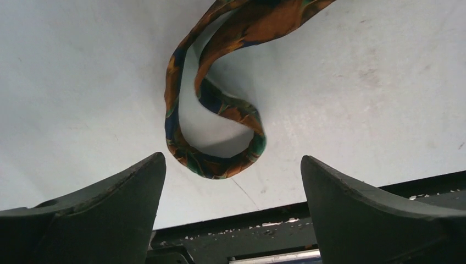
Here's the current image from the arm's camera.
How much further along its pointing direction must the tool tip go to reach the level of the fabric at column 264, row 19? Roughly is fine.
7 cm
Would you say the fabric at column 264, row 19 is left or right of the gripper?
right
